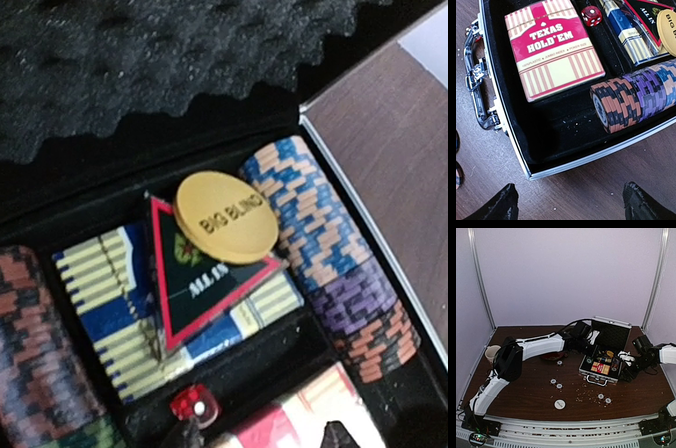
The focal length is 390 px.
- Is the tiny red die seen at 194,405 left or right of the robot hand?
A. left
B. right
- A. left
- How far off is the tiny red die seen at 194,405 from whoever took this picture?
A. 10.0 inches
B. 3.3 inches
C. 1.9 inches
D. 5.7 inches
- D. 5.7 inches
